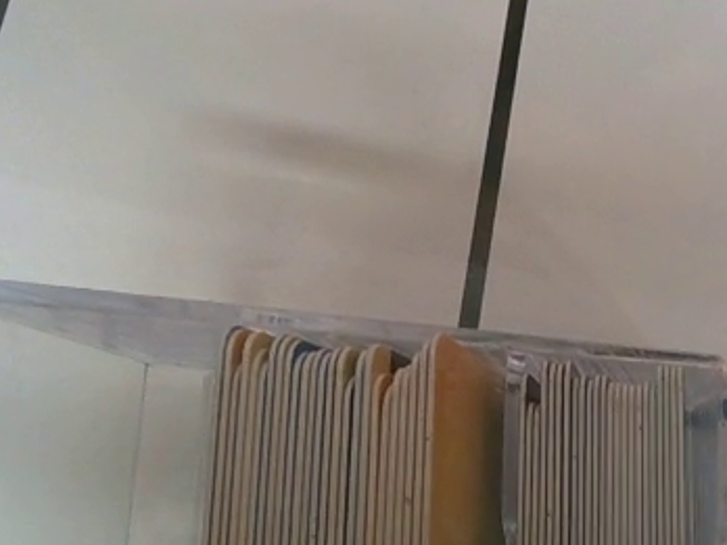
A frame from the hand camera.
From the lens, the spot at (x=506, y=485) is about 8.4 cm away.
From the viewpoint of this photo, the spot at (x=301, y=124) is 16.7 cm away.
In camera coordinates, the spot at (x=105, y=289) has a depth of 15.7 cm.
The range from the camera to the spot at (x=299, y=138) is 16.6 cm.
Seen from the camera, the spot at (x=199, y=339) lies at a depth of 15.5 cm.
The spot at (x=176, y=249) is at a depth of 16.0 cm.
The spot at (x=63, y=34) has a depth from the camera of 16.9 cm.
